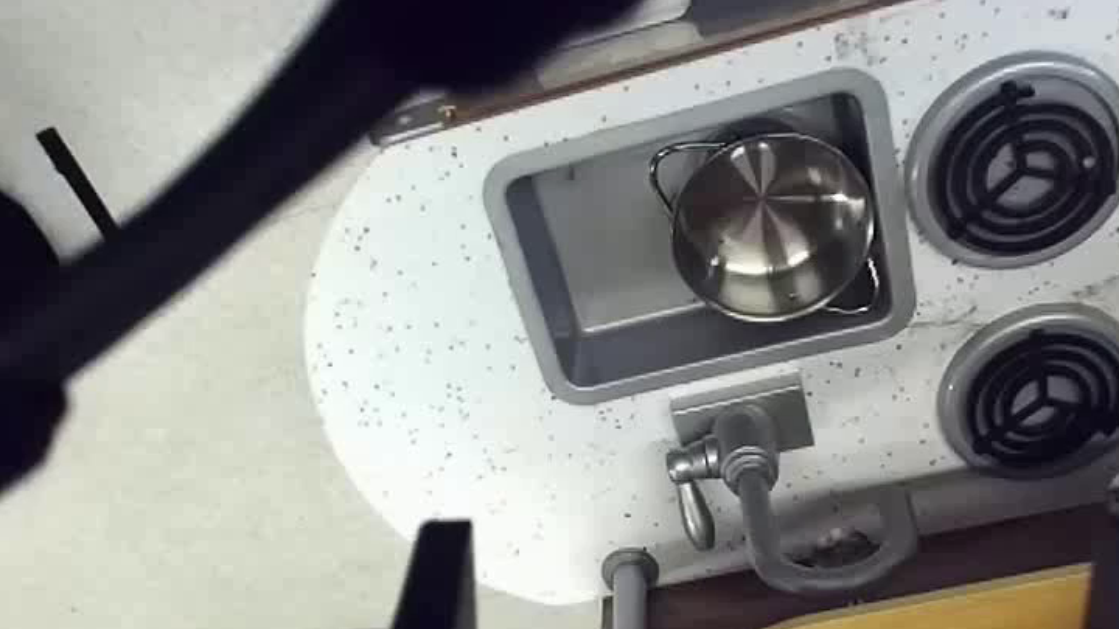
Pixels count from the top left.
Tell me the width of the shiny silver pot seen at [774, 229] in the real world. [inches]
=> About 5.3 inches, judging by the image.
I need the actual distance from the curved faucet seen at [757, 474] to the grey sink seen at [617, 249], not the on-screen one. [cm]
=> Roughly 18.5 centimeters.
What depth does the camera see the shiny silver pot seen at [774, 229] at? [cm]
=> 74.3 centimeters.
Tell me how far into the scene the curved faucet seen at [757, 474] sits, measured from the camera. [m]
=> 0.736 meters or so.
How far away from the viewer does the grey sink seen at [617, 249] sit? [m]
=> Estimated at 0.787 meters.
